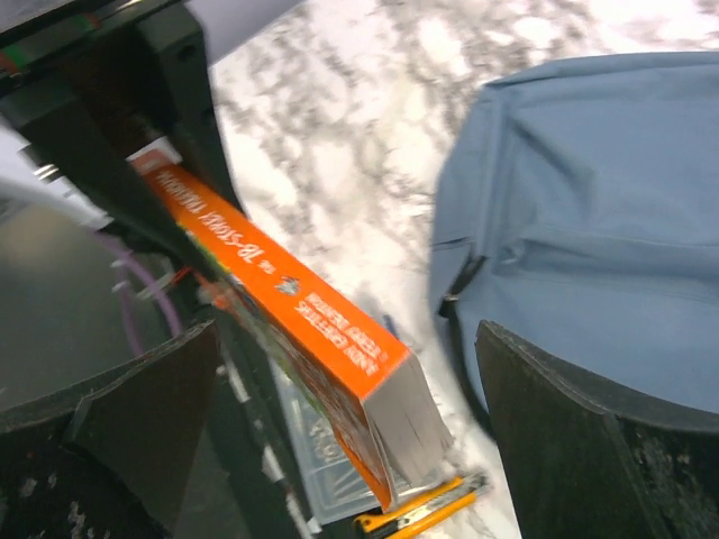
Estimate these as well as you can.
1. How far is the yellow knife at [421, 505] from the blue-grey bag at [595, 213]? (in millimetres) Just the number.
325
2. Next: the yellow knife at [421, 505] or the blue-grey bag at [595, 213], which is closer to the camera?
blue-grey bag
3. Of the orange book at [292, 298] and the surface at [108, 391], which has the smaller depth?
surface at [108, 391]
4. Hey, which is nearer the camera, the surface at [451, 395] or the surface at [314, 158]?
surface at [451, 395]
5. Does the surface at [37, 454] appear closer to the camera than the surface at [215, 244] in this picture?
Yes
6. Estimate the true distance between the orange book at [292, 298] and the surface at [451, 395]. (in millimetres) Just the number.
355
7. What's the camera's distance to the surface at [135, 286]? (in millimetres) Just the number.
597
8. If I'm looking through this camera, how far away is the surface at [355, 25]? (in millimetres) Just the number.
629
